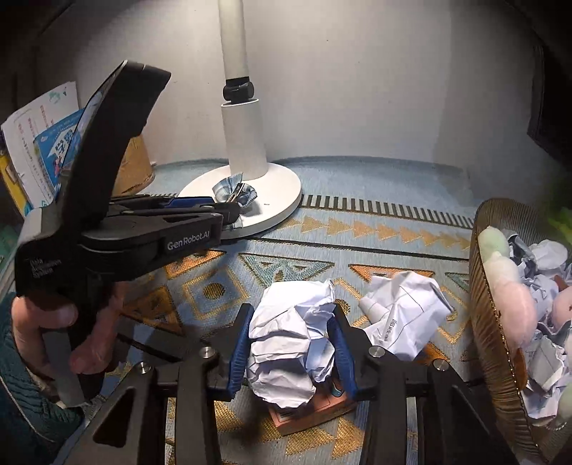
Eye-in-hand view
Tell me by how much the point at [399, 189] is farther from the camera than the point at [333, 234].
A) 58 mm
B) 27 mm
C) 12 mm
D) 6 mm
A
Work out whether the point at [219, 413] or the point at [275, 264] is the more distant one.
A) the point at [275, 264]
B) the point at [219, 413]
A
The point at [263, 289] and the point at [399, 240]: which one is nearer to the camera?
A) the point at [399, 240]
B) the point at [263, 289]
B
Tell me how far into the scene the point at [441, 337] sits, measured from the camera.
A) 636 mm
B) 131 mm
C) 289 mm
B
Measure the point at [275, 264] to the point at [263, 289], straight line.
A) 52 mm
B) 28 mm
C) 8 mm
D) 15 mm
B
